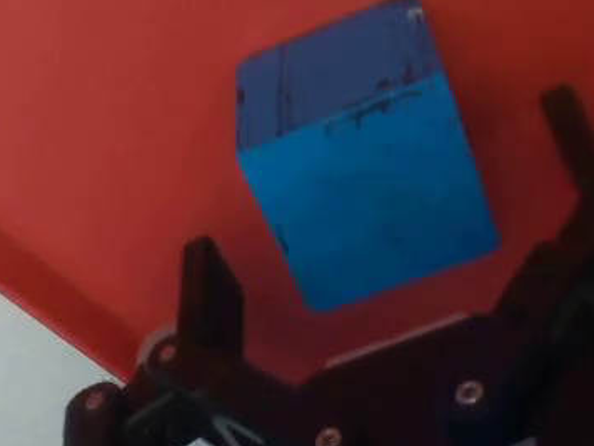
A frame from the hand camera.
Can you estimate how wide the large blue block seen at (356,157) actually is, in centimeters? ~4.8 cm
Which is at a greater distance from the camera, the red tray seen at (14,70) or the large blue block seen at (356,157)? the red tray
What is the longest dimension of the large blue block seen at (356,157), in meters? ~0.068 m
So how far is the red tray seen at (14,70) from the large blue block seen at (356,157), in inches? ~4.0 in
